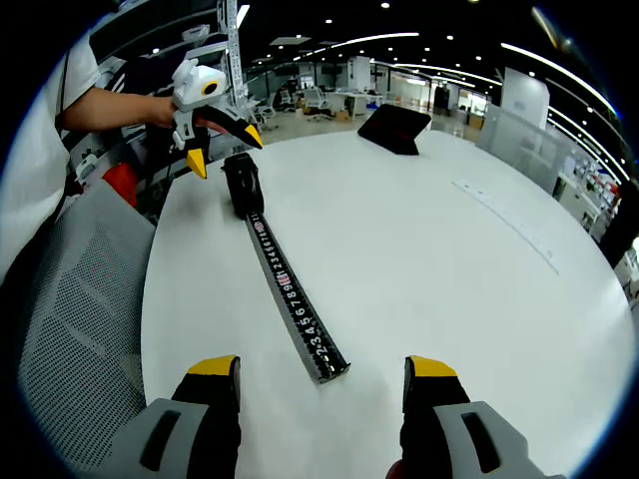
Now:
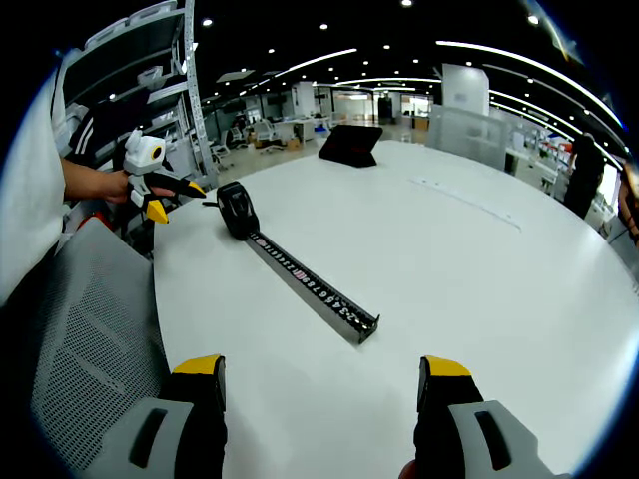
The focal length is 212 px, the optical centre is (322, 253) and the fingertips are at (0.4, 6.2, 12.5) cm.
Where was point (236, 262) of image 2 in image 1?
[230, 245]
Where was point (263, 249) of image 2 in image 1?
[257, 237]
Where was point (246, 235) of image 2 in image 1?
[246, 214]
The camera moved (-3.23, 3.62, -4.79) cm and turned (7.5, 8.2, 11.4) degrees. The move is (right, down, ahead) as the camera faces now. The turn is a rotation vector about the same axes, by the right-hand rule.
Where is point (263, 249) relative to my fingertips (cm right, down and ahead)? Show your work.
In image 1: (257, 237)
Lens distortion: small
Without the rotation = (257, 237) rotated by (-7.5, -8.2, -11.4) degrees = (223, 282)
Disparity in x = 223 - 263 = -40 px
Pixels from centre = 223 - 322 = -99 px
Depth = (focal length * move right - pixels from centre * move ahead) / disparity = (212 * (-3.23) - (-99) * (-4.79)) / (-40) = (-684.76 - 474.21) / (-40) = -1158.97 / (-40) = 29.0 cm
Right of the camera: about -8.3 cm
Down from the camera: about -0.4 cm
From the fingertips = (right, down, depth) - fingertips = (-8.3, -0.4, 29.0) - (0.4, 6.2, 12.5) = (-8.7, -6.6, 16.5) cm
Between the fingers? no
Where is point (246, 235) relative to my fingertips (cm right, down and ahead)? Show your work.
In image 1: (246, 214)
Lens distortion: small
Without the rotation = (246, 214) rotated by (-7.5, -8.2, -11.4) degrees = (207, 260)
Disparity in x = 207 - 246 = -39 px
Pixels from centre = 207 - 322 = -115 px
Depth = (focal length * move right - pixels from centre * move ahead) / disparity = (212 * (-3.23) - (-115) * (-4.79)) / (-39) = (-684.76 - 550.85) / (-39) = -1235.61 / (-39) = 31.7 cm
Right of the camera: about -12.0 cm
Down from the camera: about -2.8 cm
From the fingertips = (right, down, depth) - fingertips = (-12.0, -2.8, 31.7) - (0.4, 6.2, 12.5) = (-12.4, -9.0, 19.2) cm
Between the fingers? no
